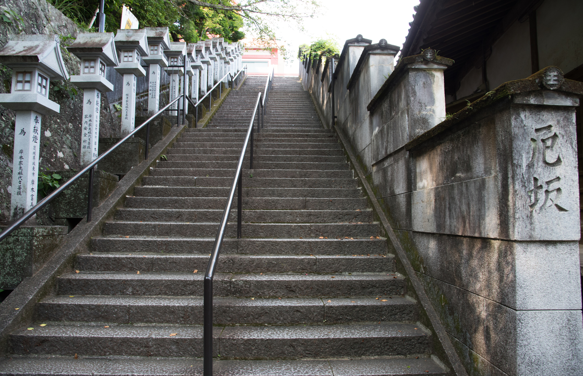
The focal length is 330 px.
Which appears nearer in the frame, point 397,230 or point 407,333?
point 407,333

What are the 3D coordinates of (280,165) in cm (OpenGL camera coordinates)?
(-18, 36, -527)

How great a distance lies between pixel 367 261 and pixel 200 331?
1.66 metres

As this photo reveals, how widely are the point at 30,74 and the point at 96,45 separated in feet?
4.14

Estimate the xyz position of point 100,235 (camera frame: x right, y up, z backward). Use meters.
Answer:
(-2.12, -0.52, -3.62)

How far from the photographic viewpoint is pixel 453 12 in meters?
4.07

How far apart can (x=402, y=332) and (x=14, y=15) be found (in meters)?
6.37

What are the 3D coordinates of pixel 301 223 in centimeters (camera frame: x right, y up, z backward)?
(11, -42, -379)

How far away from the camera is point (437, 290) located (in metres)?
2.55

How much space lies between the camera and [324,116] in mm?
8875

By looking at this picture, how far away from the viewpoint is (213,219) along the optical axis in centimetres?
391

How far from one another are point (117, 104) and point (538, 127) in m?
7.56

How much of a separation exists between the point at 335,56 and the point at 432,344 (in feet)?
23.0

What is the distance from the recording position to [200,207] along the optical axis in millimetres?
4180

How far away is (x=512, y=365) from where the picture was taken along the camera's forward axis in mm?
1736

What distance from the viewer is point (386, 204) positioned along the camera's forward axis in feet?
12.0

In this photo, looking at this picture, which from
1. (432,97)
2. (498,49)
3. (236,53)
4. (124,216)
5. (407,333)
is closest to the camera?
(407,333)

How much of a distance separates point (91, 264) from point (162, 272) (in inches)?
27.6

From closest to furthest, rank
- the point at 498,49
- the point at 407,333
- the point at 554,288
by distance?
the point at 554,288 < the point at 407,333 < the point at 498,49

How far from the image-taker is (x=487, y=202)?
191cm

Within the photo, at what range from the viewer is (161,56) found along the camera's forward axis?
6.36 metres

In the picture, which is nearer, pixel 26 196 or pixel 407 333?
pixel 407 333

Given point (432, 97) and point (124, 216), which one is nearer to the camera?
point (432, 97)
